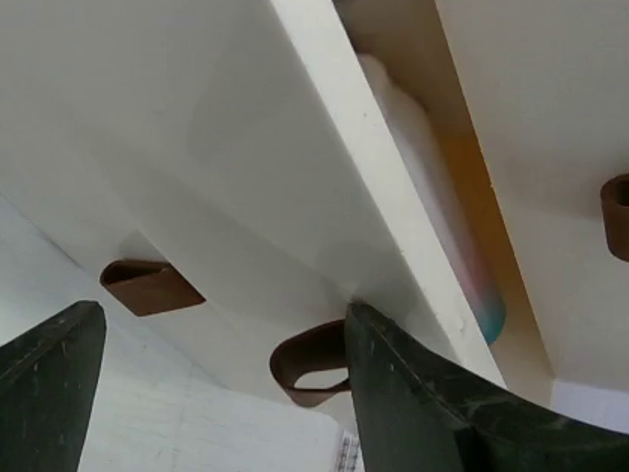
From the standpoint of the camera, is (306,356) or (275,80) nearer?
(275,80)

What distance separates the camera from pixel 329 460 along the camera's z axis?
1.338ft

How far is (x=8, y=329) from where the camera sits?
204 mm

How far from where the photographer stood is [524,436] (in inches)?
2.76

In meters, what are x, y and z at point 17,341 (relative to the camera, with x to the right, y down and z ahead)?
(-0.056, 0.020, 0.105)

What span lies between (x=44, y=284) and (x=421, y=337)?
0.483ft

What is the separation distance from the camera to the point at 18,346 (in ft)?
0.340

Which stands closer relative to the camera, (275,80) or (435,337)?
(275,80)

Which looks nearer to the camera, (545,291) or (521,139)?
(521,139)

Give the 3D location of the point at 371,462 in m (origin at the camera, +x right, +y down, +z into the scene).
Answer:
(0.012, 0.046, 0.122)

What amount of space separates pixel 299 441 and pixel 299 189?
291 millimetres

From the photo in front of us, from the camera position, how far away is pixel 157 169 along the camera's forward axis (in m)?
0.134

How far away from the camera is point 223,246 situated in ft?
0.495

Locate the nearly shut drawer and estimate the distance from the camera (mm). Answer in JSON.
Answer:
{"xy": [76, 80], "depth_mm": 119}

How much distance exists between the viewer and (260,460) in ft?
1.113

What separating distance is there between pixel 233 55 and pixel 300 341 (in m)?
0.086

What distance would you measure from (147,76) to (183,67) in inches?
0.39

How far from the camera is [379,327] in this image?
12.5cm
